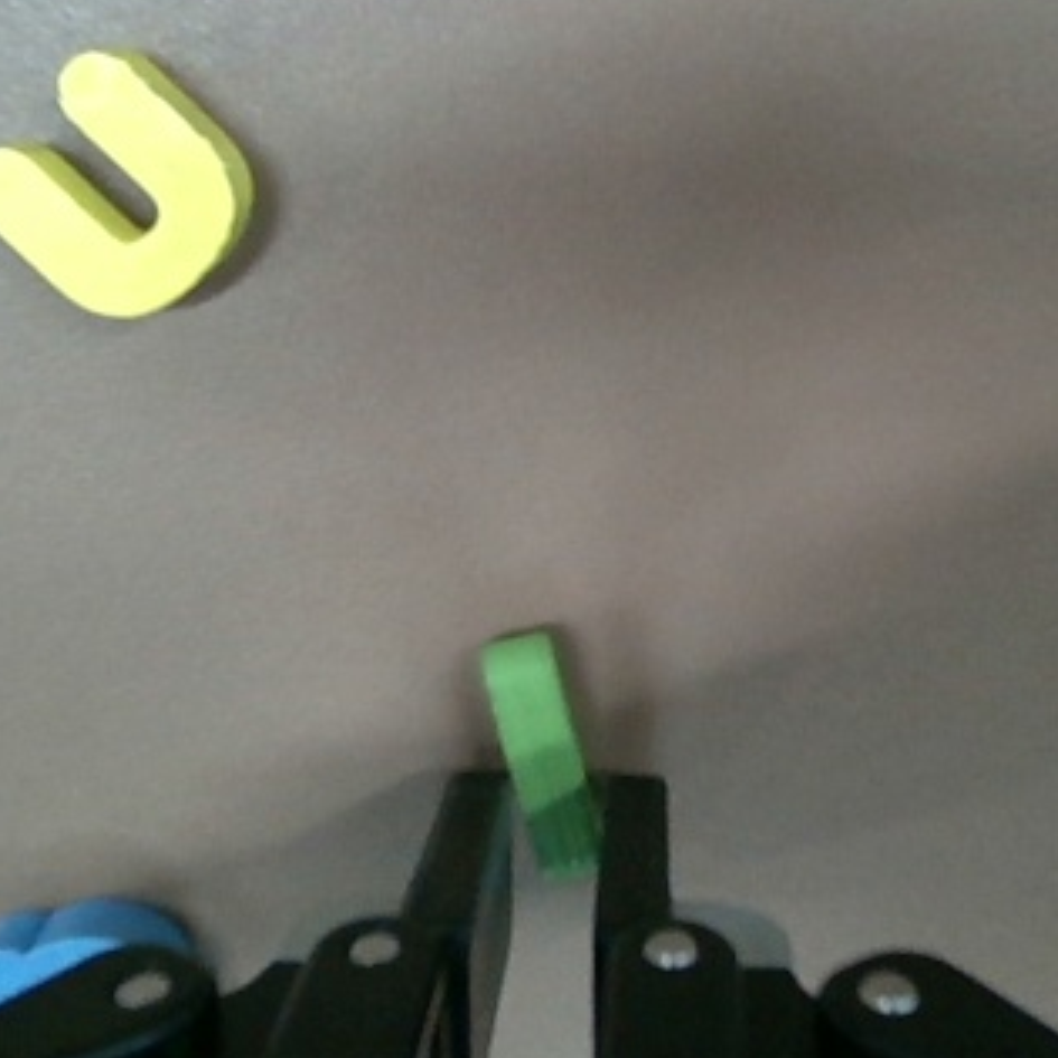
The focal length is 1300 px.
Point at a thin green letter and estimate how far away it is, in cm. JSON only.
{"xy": [545, 750], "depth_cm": 15.4}
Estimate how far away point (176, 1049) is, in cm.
10.7
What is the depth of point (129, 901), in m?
0.16
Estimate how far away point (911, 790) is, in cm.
16.6
